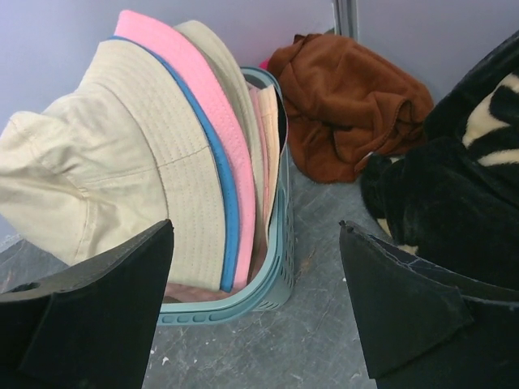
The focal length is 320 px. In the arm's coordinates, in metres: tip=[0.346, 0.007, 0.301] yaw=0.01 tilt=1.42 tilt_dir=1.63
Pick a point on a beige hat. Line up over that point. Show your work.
Beige hat: at (114, 161)
Spot straight below the gripper: (333, 321)
Error right in the image ≈ -0.126 m
Error up in the image ≈ 0.087 m
Image right, in the arm's axes = (cos(yaw), sin(yaw)) = (cos(0.01), sin(0.01)) = (1.000, 0.010)
Image up, in the arm's axes = (-sin(yaw), cos(yaw)) = (-0.010, 1.000)
Move = error right * image right + error up * image up = -0.126 * (1.000, 0.010) + 0.087 * (-0.010, 1.000) = (-0.127, 0.086) m
Target = tip + move = (0.346, 0.007) + (-0.127, 0.086) = (0.219, 0.093) m
Length of the move = sqrt((-0.127)^2 + 0.086^2) = 0.153 m
Lined up before moving (within 0.02 m)? 0.153 >= 0.02, so no
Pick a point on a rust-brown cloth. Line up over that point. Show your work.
Rust-brown cloth: at (353, 105)
Spot straight below the gripper: (333, 321)
Error right in the image ≈ 0.070 m
Error up in the image ≈ 0.274 m
Image right, in the arm's axes = (cos(yaw), sin(yaw)) = (cos(0.01), sin(0.01)) = (1.000, 0.010)
Image up, in the arm's axes = (-sin(yaw), cos(yaw)) = (-0.010, 1.000)
Move = error right * image right + error up * image up = 0.070 * (1.000, 0.010) + 0.274 * (-0.010, 1.000) = (0.067, 0.275) m
Target = tip + move = (0.346, 0.007) + (0.067, 0.275) = (0.413, 0.282) m
Length of the move = sqrt(0.067^2 + 0.275^2) = 0.283 m
Lined up before moving (within 0.02 m)? 0.283 >= 0.02, so no
